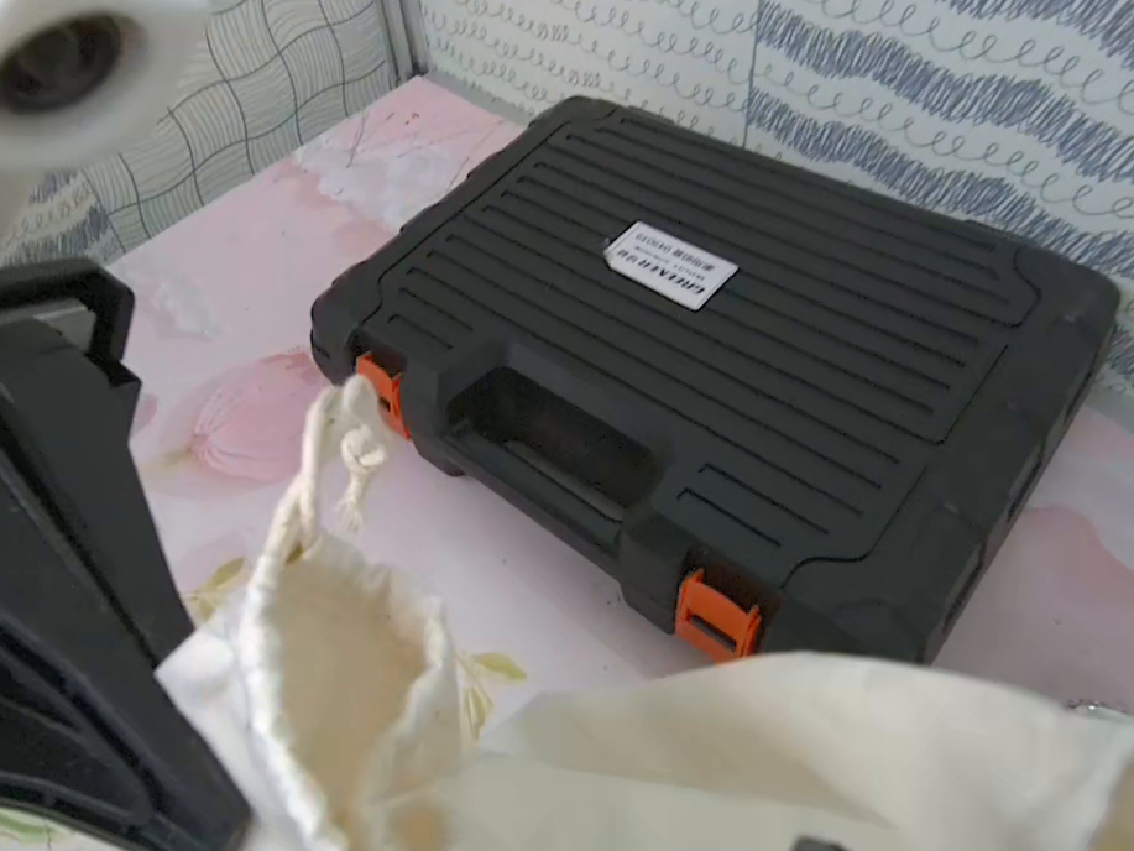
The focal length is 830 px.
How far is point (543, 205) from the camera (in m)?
0.529
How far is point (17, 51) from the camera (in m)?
0.095
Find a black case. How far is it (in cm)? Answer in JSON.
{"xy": [790, 449], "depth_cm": 38.8}
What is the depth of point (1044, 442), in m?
0.383
